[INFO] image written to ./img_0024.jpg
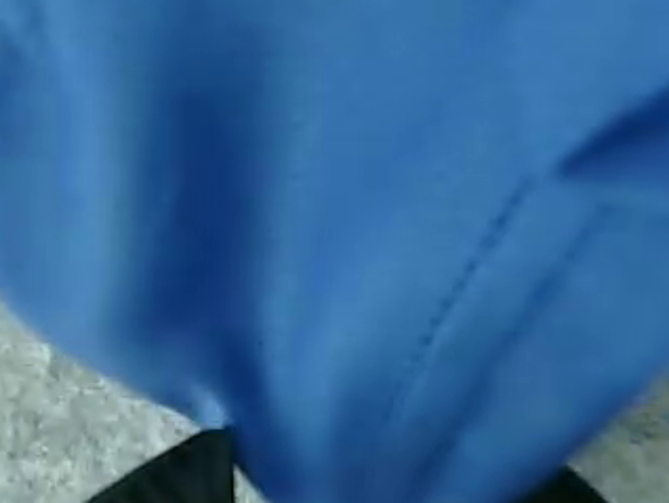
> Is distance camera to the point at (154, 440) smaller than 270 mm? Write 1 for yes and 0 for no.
1
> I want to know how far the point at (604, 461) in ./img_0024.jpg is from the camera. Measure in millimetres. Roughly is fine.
The point at (604, 461) in ./img_0024.jpg sits about 176 mm away.
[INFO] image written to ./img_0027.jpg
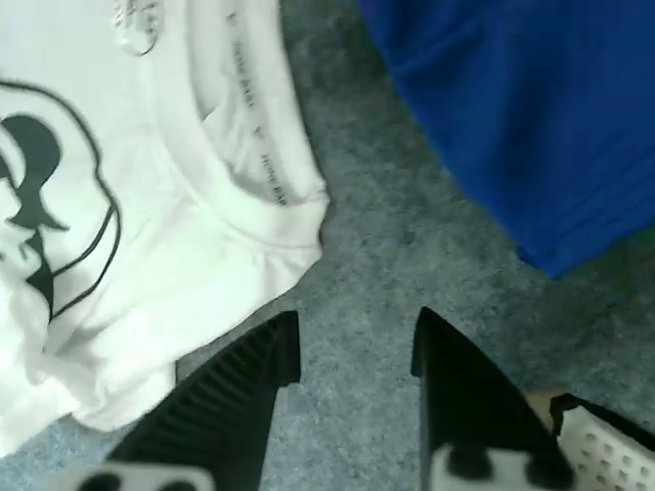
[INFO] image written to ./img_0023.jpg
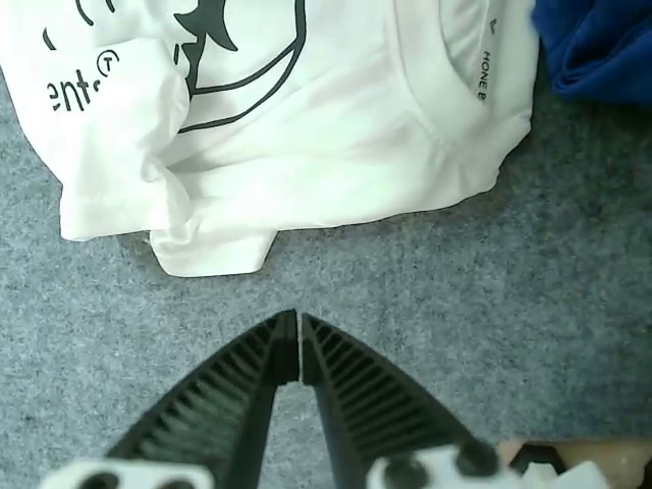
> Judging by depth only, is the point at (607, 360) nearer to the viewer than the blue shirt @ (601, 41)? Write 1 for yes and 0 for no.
0
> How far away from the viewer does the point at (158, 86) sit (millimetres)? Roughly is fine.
About 184 mm from the camera.
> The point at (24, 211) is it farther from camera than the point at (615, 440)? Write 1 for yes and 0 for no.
1
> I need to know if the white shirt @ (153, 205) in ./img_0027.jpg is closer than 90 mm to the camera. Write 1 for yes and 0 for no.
0
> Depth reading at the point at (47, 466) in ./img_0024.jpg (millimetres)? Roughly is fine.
Maybe 180 mm.
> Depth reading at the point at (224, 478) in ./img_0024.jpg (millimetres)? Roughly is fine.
Estimated at 122 mm.
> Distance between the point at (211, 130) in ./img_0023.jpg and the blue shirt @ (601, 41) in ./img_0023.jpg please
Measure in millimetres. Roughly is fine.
approx 161 mm
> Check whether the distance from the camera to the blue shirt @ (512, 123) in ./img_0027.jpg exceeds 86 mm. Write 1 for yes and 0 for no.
1
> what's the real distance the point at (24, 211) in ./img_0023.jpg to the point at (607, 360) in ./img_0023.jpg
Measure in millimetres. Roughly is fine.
About 301 mm apart.
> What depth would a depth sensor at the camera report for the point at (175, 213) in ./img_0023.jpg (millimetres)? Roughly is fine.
The depth is 204 mm.
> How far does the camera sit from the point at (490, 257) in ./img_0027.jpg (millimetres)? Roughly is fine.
Close to 221 mm.
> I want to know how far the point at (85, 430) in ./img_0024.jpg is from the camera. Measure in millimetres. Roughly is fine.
It's 178 mm away.
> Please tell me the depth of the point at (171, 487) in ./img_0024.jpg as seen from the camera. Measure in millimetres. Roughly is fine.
The depth is 116 mm.
